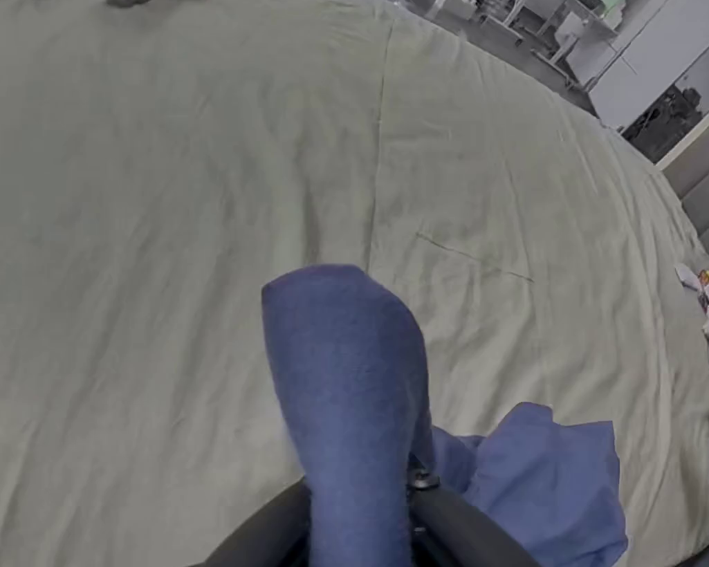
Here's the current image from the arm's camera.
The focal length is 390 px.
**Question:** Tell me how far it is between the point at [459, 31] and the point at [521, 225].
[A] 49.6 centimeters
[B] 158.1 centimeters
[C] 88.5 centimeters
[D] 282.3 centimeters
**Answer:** D

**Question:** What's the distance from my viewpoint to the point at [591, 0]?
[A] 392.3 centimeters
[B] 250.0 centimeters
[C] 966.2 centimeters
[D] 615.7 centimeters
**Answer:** B

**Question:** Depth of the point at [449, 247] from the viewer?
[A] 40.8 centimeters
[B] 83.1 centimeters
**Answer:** A

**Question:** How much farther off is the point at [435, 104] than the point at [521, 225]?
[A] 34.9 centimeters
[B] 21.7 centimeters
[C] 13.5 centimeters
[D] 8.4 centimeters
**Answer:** D

